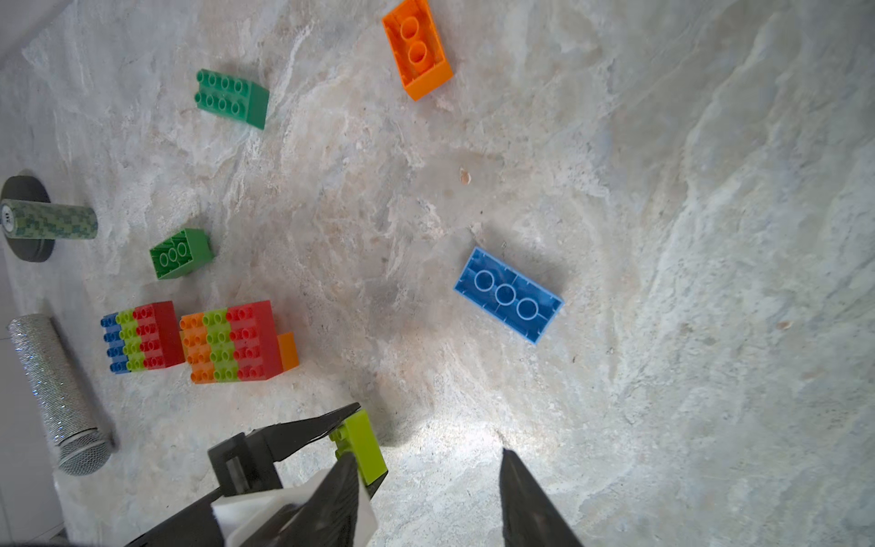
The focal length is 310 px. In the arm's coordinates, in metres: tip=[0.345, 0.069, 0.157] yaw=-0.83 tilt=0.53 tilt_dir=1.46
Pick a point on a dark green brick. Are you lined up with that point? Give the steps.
Dark green brick: pixel (231, 97)
Going straight down, the gripper lands at: (496, 347)
Error right in the picture ≈ -0.237 m
Error up in the picture ≈ 0.198 m
Picture right, in the arm's axes = (cos(yaw), sin(yaw)) = (cos(-0.83), sin(-0.83)) = (0.675, -0.738)
Picture up, in the arm's axes = (-sin(yaw), cos(yaw)) = (0.738, 0.675)
Move = error right × picture right + error up × picture up = -0.237 × (0.675, -0.738) + 0.198 × (0.738, 0.675) = (-0.014, 0.309) m
Target = tip + move = (0.345, 0.069) + (-0.014, 0.309) = (0.331, 0.378) m
Distance to move = √((-0.014)² + 0.309²) = 0.309 m
Lined up (within 0.02 m)? 0.309 ≥ 0.02, so no
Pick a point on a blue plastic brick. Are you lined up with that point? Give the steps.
Blue plastic brick: pixel (509, 294)
Going straight down, the gripper lands at: (496, 347)
Error right in the picture ≈ 0.012 m
Error up in the picture ≈ 0.039 m
Picture right, in the arm's axes = (cos(yaw), sin(yaw)) = (cos(-0.83), sin(-0.83)) = (0.675, -0.738)
Picture up, in the arm's axes = (-sin(yaw), cos(yaw)) = (0.738, 0.675)
Move = error right × picture right + error up × picture up = 0.012 × (0.675, -0.738) + 0.039 × (0.738, 0.675) = (0.037, 0.017) m
Target = tip + move = (0.345, 0.069) + (0.037, 0.017) = (0.382, 0.086) m
Distance to move = √(0.037² + 0.017²) = 0.041 m
Lined up (within 0.02 m)? 0.041 ≥ 0.02, so no
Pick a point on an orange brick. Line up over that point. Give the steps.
Orange brick: pixel (416, 49)
Going straight down, the gripper lands at: (496, 347)
Error right in the picture ≈ -0.055 m
Error up in the picture ≈ 0.196 m
Picture right, in the arm's axes = (cos(yaw), sin(yaw)) = (cos(-0.83), sin(-0.83)) = (0.675, -0.738)
Picture up, in the arm's axes = (-sin(yaw), cos(yaw)) = (0.738, 0.675)
Move = error right × picture right + error up × picture up = -0.055 × (0.675, -0.738) + 0.196 × (0.738, 0.675) = (0.108, 0.173) m
Target = tip + move = (0.345, 0.069) + (0.108, 0.173) = (0.453, 0.242) m
Distance to move = √(0.108² + 0.173²) = 0.204 m
Lined up before the move (within 0.02 m)? 0.204 ≥ 0.02, so no
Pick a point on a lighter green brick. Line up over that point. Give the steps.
Lighter green brick: pixel (180, 253)
Going straight down, the gripper lands at: (496, 347)
Error right in the picture ≈ -0.322 m
Error up in the picture ≈ 0.068 m
Picture right, in the arm's axes = (cos(yaw), sin(yaw)) = (cos(-0.83), sin(-0.83)) = (0.675, -0.738)
Picture up, in the arm's axes = (-sin(yaw), cos(yaw)) = (0.738, 0.675)
Move = error right × picture right + error up × picture up = -0.322 × (0.675, -0.738) + 0.068 × (0.738, 0.675) = (-0.167, 0.284) m
Target = tip + move = (0.345, 0.069) + (-0.167, 0.284) = (0.178, 0.353) m
Distance to move = √((-0.167)² + 0.284²) = 0.329 m
Lined up before the move (within 0.02 m)? 0.329 ≥ 0.02, so no
